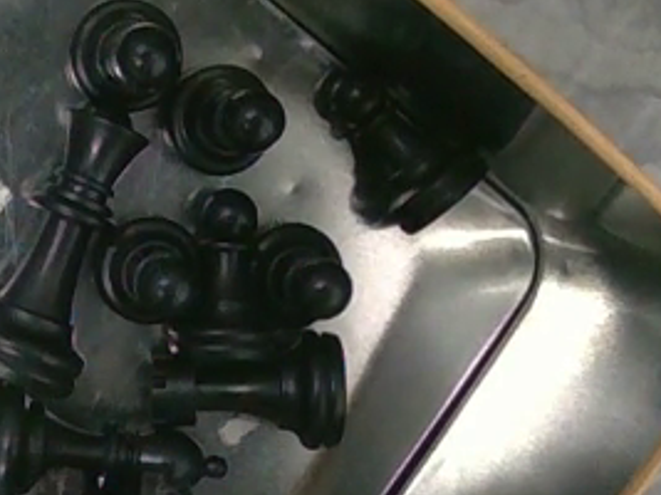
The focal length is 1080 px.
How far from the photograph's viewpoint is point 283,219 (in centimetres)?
16.6

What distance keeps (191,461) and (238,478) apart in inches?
0.62

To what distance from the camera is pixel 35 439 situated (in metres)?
0.14

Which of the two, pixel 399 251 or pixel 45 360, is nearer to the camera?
pixel 45 360

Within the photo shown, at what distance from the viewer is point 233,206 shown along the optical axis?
0.507ft

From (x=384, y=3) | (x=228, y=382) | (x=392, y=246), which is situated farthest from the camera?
(x=392, y=246)

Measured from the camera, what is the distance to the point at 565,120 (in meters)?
0.12

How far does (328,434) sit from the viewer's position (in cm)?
15.3

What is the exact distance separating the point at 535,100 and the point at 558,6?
6.1 cm

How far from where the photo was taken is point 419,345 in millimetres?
176

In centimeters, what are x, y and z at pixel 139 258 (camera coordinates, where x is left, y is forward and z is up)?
(2.7, 14.8, -0.2)

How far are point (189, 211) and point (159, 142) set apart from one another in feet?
0.04

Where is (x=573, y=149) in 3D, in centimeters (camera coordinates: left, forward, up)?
(-2.7, 13.2, 1.1)

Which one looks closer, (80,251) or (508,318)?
(80,251)

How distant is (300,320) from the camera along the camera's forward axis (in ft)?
0.51

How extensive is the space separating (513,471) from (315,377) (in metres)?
0.04

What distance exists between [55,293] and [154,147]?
0.091 ft

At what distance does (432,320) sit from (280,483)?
3.6cm

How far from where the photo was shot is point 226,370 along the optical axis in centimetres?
15.2

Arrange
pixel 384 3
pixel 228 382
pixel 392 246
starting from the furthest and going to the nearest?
1. pixel 392 246
2. pixel 228 382
3. pixel 384 3

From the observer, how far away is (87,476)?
5.82 inches

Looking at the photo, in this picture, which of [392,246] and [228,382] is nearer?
[228,382]

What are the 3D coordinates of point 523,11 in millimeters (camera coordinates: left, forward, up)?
(-29, 177, 36)
